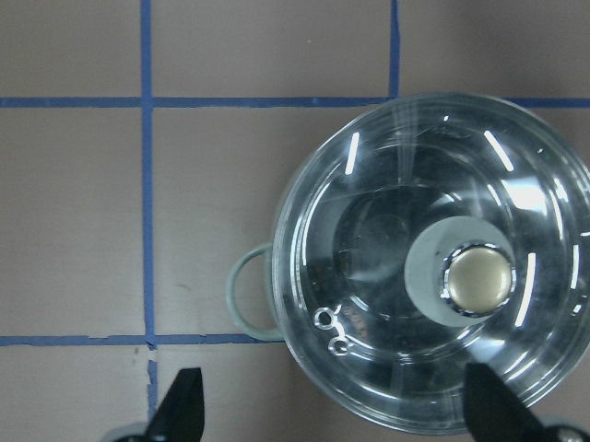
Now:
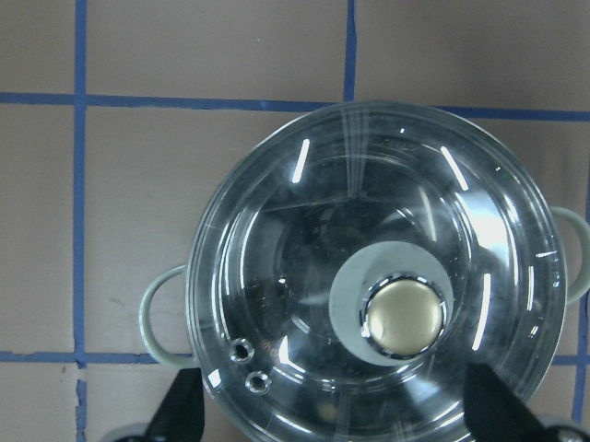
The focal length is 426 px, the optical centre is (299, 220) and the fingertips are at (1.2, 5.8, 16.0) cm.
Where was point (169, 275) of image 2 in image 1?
[251, 256]
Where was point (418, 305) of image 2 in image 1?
[490, 268]
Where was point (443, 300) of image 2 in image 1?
[511, 264]
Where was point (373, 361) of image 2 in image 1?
[447, 323]
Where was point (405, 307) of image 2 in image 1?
[480, 271]
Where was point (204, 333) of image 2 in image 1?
[286, 305]
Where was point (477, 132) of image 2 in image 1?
[528, 117]
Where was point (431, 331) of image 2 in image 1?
[503, 292]
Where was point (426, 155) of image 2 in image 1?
[476, 141]
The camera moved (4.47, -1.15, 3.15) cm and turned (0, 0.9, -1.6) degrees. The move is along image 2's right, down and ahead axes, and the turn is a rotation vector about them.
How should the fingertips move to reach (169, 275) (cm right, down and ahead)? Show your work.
Match in image 1: (251, 256)
Lens distortion: small
Without the rotation = (251, 256) rotated by (0, -0.9, 1.6) degrees = (243, 255)
Shift in x = 243 − 169 = 74 px
Pixels from centre = 243 − 299 = -56 px
Depth = (focal length × move right − pixels from centre × move ahead) ÷ shift = (426 × 4.47 − (-56) × 3.15) ÷ 74 = (1904.22 − (-176.4)) ÷ 74 = 2080.62 ÷ 74 = 28.1 cm
Right of the camera = (x − centre x) × depth ÷ focal length = (169 − 299) × 28.1 ÷ 426 = -8.6 cm
Down from the camera = (y − centre y) × depth ÷ focal length = (275 − 220) × 28.1 ÷ 426 = 3.6 cm
Offset = (right, down, depth) − fingertips = (-8.6, 3.6, 28.1) − (1.2, 5.8, 16.0) = (-9.8, -2.2, 12.1) cm
If I closed now, would that point be between the fingertips? no
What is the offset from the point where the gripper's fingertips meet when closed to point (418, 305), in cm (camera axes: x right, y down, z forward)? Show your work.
Match in image 1: (490, 268)
Lens distortion: small
Without the rotation = (490, 268) rotated by (0, -0.9, 1.6) degrees = (481, 273)
Shift in x = 481 − 418 = 63 px
Pixels from centre = 481 − 299 = 182 px
Depth = (focal length × move right − pixels from centre × move ahead) ÷ shift = (426 × 4.47 − 182 × 3.15) ÷ 63 = (1904.22 − 573.3) ÷ 63 = 1330.92 ÷ 63 = 21.1 cm
Right of the camera = (x − centre x) × depth ÷ focal length = (418 − 299) × 21.1 ÷ 426 = 5.9 cm
Down from the camera = (y − centre y) × depth ÷ focal length = (305 − 220) × 21.1 ÷ 426 = 4.2 cm
Offset = (right, down, depth) − fingertips = (5.9, 4.2, 21.1) − (1.2, 5.8, 16.0) = (4.7, -1.6, 5.1) cm
If I closed now, would that point be between the fingertips? no
